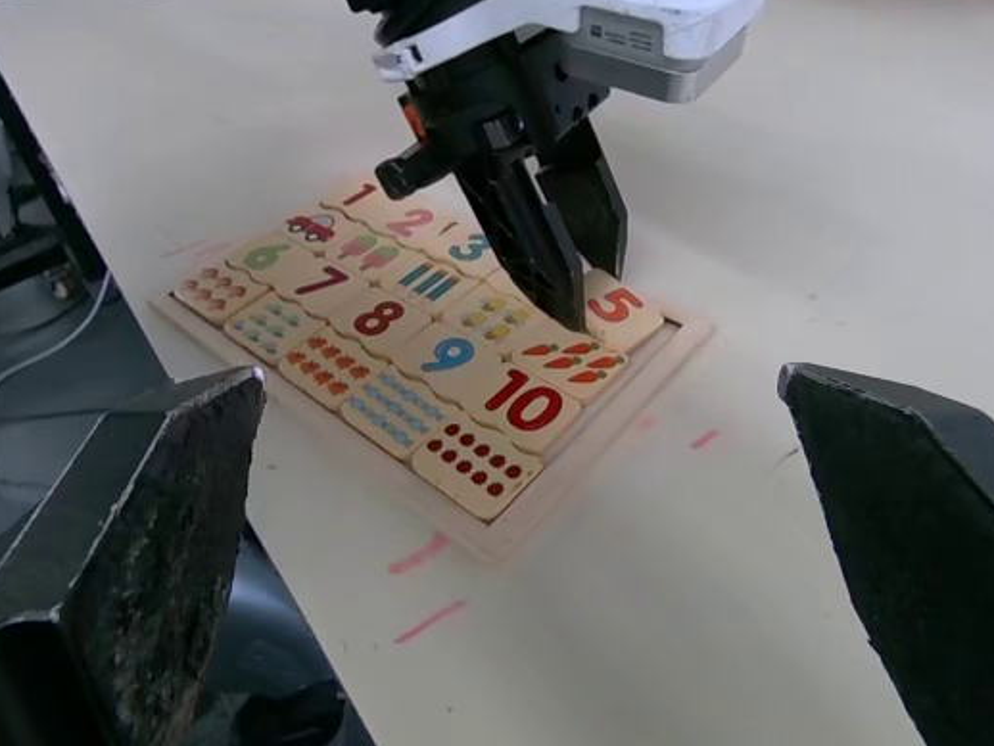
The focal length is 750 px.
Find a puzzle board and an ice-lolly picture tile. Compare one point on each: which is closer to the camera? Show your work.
Puzzle board: at (384, 323), depth ≈ 29.5 cm
Ice-lolly picture tile: at (394, 409), depth ≈ 26.2 cm
Comparison: 26.2 < 29.5
Closer: ice-lolly picture tile
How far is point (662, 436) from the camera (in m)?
0.246
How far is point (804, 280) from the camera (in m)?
0.295
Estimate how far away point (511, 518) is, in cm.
22.8
